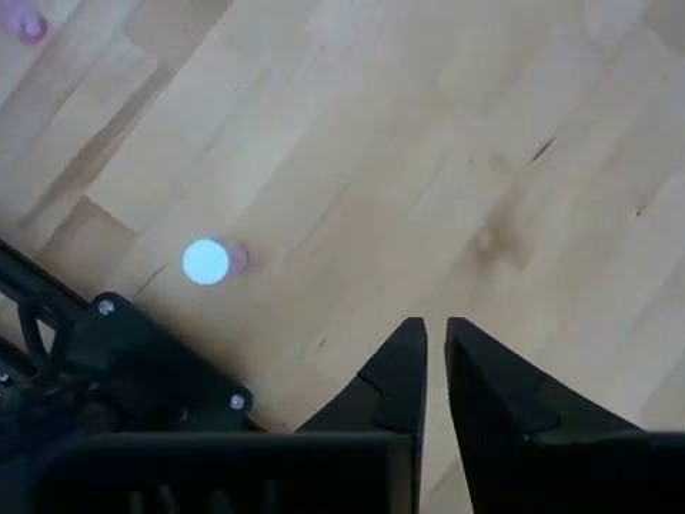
1. Along the viewing direction, how far away is the white-capped pink bottle near (209,261)? I need it in millimetres. Tell me briefly.
Roughly 280 mm from the viewpoint.
2. What's the depth of the spot at (564,177) in this frame? I need it in millimetres. Answer in a sentence.
It's roughly 331 mm from the lens.
3. What is the distance between the camera and the spot at (259,243)? I need it in millimetres. Answer in a sentence.
It's 342 mm away.
